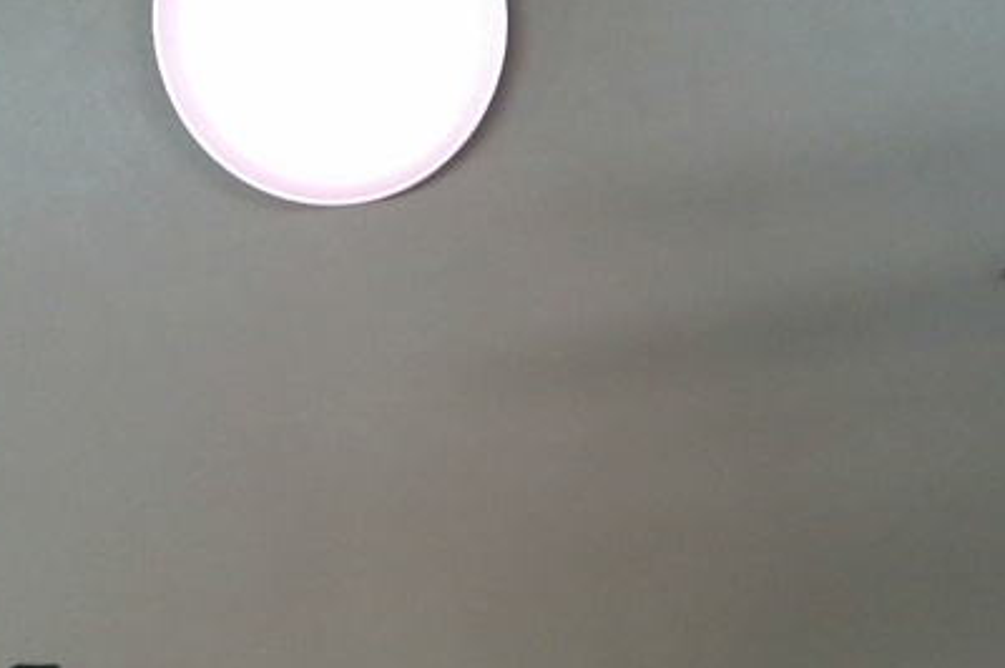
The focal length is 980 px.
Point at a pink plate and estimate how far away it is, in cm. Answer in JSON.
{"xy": [332, 1], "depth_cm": 55.7}
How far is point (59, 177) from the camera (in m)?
0.588
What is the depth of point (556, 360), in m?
0.611
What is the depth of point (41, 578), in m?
0.650
